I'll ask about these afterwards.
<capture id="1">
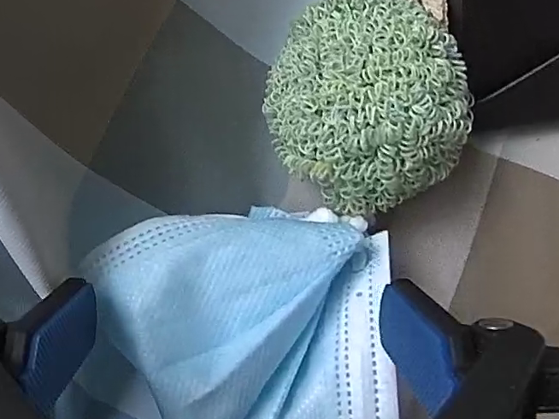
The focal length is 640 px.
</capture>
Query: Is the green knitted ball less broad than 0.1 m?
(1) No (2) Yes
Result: 2
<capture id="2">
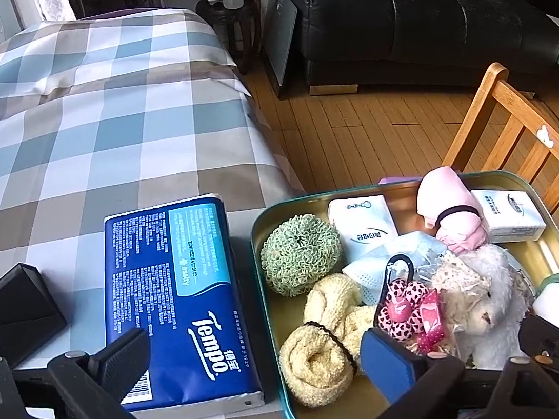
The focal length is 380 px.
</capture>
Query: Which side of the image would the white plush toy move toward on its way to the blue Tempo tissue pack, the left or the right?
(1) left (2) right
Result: 1
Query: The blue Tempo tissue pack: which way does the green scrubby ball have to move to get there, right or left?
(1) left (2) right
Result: 1
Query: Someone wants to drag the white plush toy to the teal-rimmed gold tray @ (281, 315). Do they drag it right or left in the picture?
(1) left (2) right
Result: 1
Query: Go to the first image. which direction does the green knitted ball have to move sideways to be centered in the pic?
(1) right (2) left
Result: 2
